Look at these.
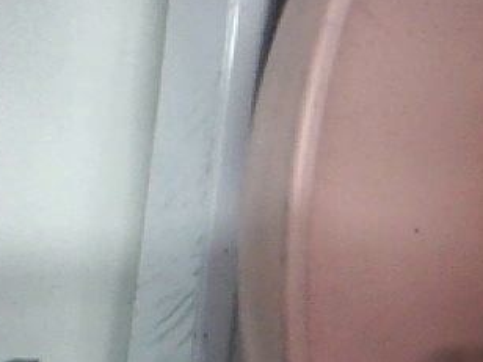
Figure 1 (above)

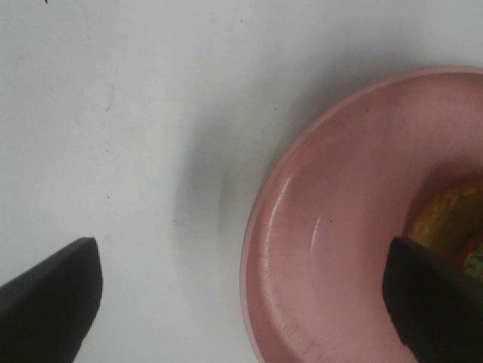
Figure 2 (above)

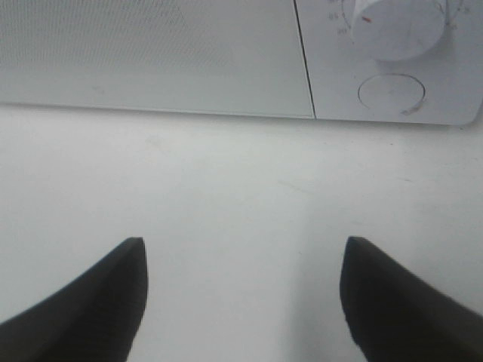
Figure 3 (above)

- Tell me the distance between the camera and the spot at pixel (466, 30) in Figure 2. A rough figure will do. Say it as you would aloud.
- twenty-one centimetres
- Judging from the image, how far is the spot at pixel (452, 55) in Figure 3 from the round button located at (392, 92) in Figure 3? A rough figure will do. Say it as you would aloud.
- four centimetres
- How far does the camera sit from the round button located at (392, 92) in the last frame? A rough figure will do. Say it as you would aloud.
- twenty-two centimetres
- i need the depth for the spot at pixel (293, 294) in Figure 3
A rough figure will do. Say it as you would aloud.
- twenty-two centimetres
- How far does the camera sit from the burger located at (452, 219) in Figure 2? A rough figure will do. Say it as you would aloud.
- twenty-one centimetres
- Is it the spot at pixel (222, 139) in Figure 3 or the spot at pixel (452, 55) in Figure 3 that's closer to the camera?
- the spot at pixel (452, 55) in Figure 3
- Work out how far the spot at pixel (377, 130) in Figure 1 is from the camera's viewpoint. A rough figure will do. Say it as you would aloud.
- fifteen centimetres
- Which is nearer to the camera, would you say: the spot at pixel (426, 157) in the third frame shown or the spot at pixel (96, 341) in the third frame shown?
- the spot at pixel (96, 341) in the third frame shown
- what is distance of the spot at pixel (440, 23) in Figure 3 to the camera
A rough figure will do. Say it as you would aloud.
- fifteen centimetres
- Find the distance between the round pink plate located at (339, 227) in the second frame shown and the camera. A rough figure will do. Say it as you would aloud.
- twenty-two centimetres
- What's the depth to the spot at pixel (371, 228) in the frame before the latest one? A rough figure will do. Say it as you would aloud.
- twenty-two centimetres
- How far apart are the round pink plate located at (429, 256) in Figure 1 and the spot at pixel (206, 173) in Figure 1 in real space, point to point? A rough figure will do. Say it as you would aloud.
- five centimetres
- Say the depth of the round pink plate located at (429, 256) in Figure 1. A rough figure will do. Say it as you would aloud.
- sixteen centimetres
